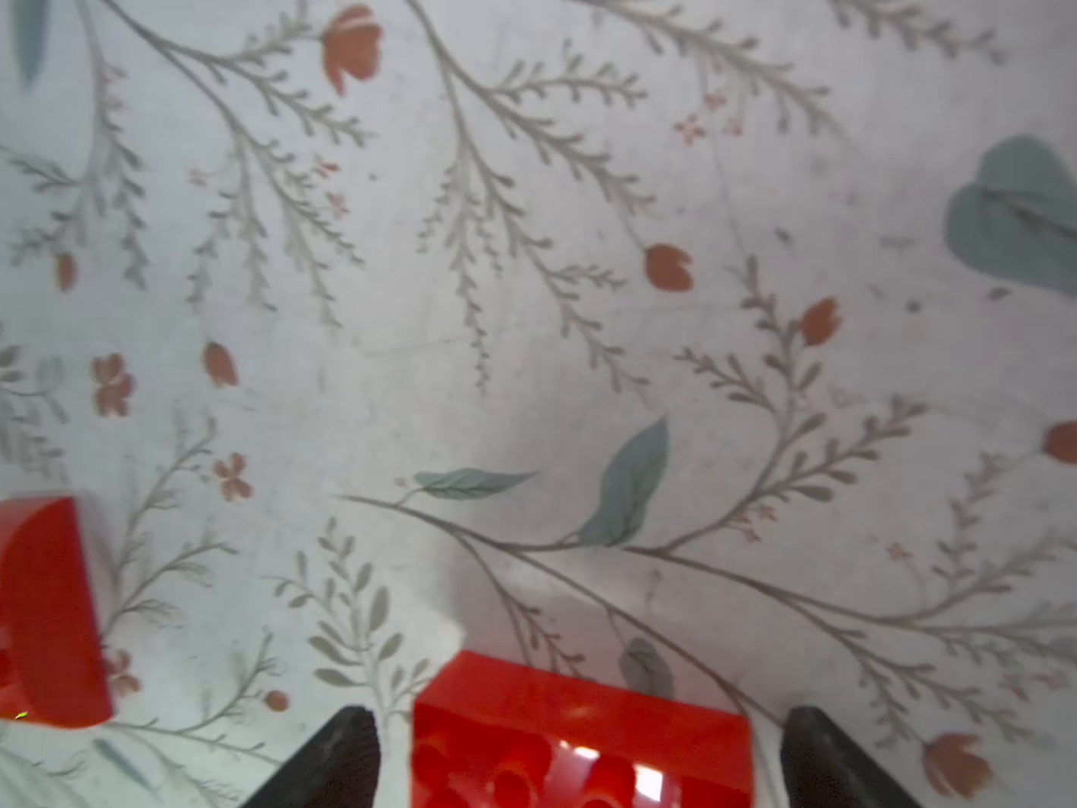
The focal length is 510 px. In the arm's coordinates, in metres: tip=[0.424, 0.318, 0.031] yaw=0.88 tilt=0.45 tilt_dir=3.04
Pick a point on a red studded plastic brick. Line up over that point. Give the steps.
Red studded plastic brick: at (582, 794)
Where the gripper would land: (581, 740)
Error right in the picture: about 0.002 m
Error up in the picture: about -0.004 m
Picture right, in the arm's axes = (cos(yaw), sin(yaw)) = (cos(0.88), sin(0.88)) = (0.637, 0.771)
Picture up, in the arm's axes = (-sin(yaw), cos(yaw)) = (-0.771, 0.637)
Move = error right * picture right + error up * picture up = 0.002 * (0.637, 0.771) + (-0.004) * (-0.771, 0.637) = (0.004, -0.001) m
New position = tip + move = (0.424, 0.318) + (0.004, -0.001) = (0.428, 0.317) m
Distance to move = sqrt(0.004^2 + (-0.001)^2) = 0.004 m
Lined up to begin with (within 0.02 m)? 0.004 < 0.02, so yes
